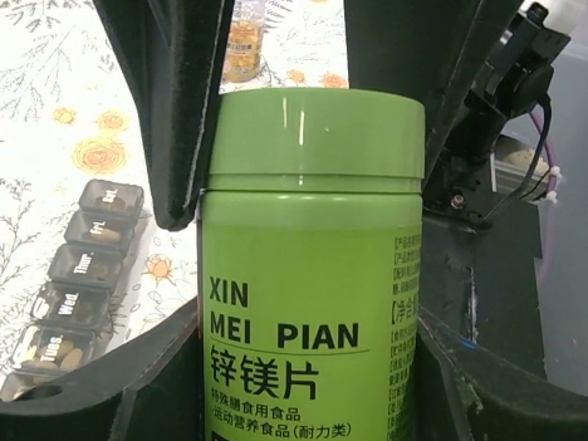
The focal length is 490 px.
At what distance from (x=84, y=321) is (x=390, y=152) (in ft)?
0.833

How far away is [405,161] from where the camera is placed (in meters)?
0.093

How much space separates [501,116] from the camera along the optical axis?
1.350 feet

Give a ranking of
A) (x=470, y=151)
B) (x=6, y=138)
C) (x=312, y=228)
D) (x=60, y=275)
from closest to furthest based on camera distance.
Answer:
(x=312, y=228) < (x=60, y=275) < (x=6, y=138) < (x=470, y=151)

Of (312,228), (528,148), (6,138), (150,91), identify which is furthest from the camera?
(528,148)

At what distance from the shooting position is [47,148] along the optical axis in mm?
394

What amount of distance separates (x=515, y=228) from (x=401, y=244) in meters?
0.372

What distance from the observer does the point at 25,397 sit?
0.239 feet

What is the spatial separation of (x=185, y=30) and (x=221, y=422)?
0.073 meters

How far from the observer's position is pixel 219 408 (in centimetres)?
9.7

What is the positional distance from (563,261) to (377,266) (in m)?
0.387

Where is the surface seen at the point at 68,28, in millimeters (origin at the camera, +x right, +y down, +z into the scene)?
(-220, -187, 494)

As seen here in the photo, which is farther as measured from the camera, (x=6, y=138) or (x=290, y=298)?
(x=6, y=138)

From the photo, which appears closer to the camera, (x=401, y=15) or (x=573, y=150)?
(x=401, y=15)

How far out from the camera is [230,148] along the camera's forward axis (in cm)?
9.1

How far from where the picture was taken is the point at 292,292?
88 millimetres

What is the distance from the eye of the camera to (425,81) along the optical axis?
0.375ft

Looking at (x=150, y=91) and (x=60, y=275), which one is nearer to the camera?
(x=150, y=91)

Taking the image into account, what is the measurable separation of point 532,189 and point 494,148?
0.184 feet

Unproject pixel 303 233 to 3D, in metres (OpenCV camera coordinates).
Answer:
(0.002, 0.002, 0.086)

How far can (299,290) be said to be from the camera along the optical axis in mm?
87

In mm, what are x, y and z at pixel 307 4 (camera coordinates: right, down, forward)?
(16, -259, 602)

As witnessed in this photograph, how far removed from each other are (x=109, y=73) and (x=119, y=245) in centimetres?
20.9
